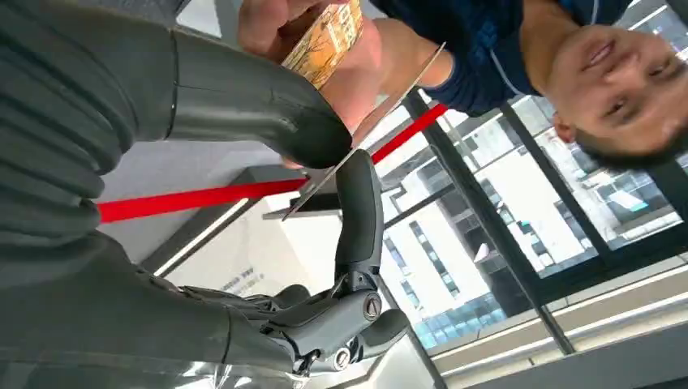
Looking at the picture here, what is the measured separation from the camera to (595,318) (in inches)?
84.67
